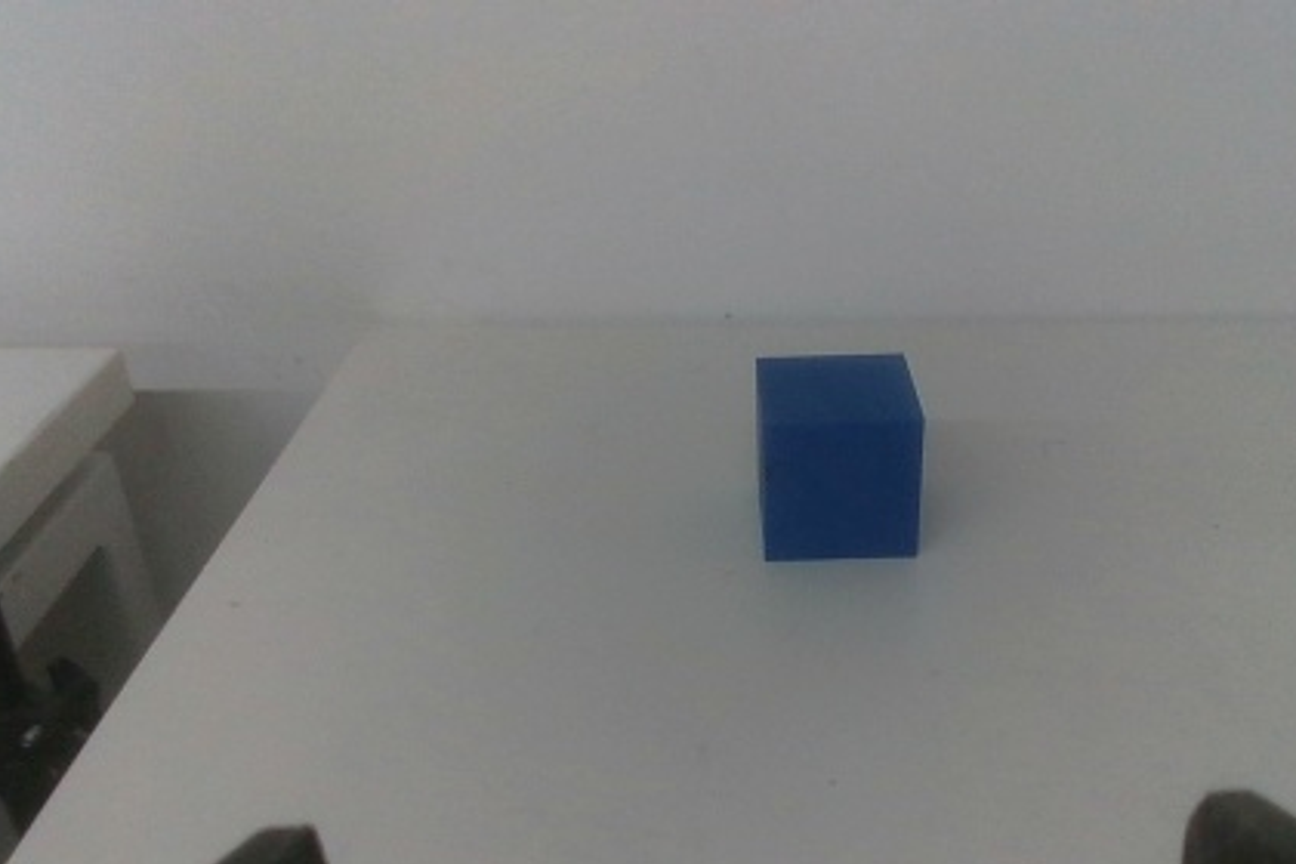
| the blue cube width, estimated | 5.0 cm |
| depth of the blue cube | 43.2 cm |
